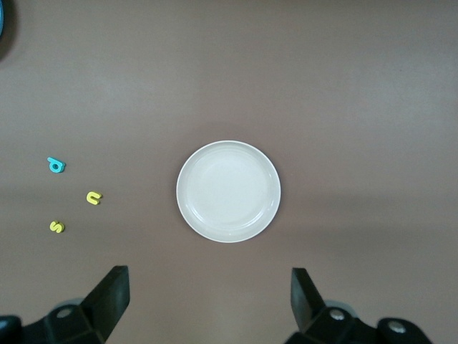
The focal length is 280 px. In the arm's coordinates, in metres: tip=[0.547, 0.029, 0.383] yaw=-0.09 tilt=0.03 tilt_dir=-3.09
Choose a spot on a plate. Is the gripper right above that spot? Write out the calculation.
Plate: pixel (227, 184)
Going straight down, the gripper lands at: (228, 180)
Offset right in the picture ≈ -0.002 m
Offset up in the picture ≈ -0.008 m
Picture right, in the arm's axes = (cos(yaw), sin(yaw)) = (cos(-0.09), sin(-0.09)) = (0.996, -0.090)
Picture up, in the arm's axes = (-sin(yaw), cos(yaw)) = (0.090, 0.996)
Move = offset right × picture right + offset up × picture up = -0.002 × (0.996, -0.090) + (-0.008) × (0.090, 0.996) = (-0.003, -0.008) m
New position = tip + move = (0.547, 0.029) + (-0.003, -0.008) = (0.544, 0.021) m
Distance to move = √((-0.003)² + (-0.008)²) = 0.009 m
Lined up (within 0.02 m)? 0.009 < 0.02, so yes
